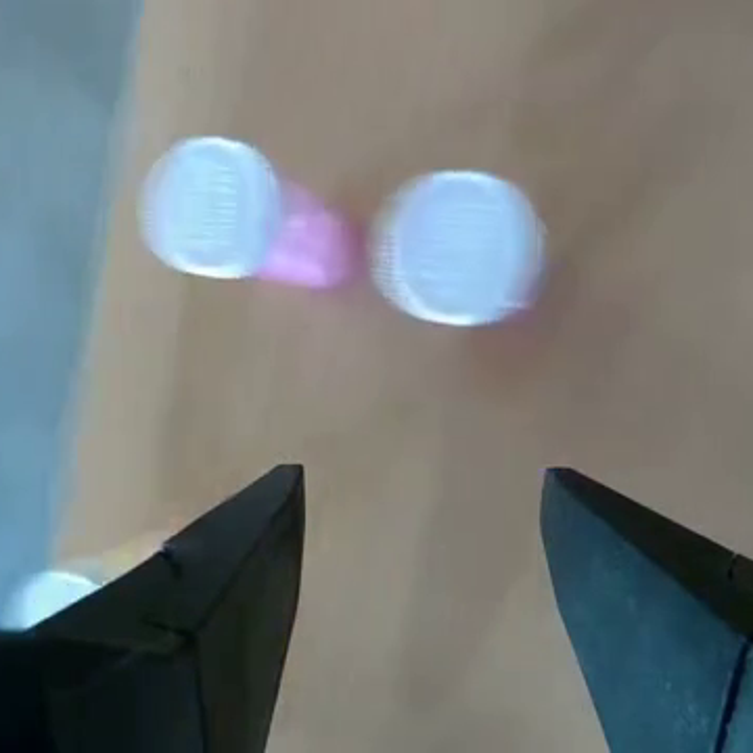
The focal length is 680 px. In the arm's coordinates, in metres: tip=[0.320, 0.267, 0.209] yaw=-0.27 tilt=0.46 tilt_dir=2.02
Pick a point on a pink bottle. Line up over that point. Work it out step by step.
Pink bottle: pixel (237, 226)
Where the gripper would land: (499, 453)
Offset right in the image: about -0.039 m
Offset up in the image: about 0.048 m
Image right, in the arm's axes = (cos(yaw), sin(yaw)) = (cos(-0.27), sin(-0.27)) = (0.964, -0.267)
Image up, in the arm's axes = (-sin(yaw), cos(yaw)) = (0.267, 0.964)
Move = offset right * image right + offset up * image up = -0.039 * (0.964, -0.267) + 0.048 * (0.267, 0.964) = (-0.025, 0.057) m
Target = tip + move = (0.320, 0.267) + (-0.025, 0.057) = (0.295, 0.324) m
Length of the move = sqrt((-0.025)^2 + 0.057^2) = 0.062 m
Lined up before the move (within 0.02 m)? 0.062 >= 0.02, so no
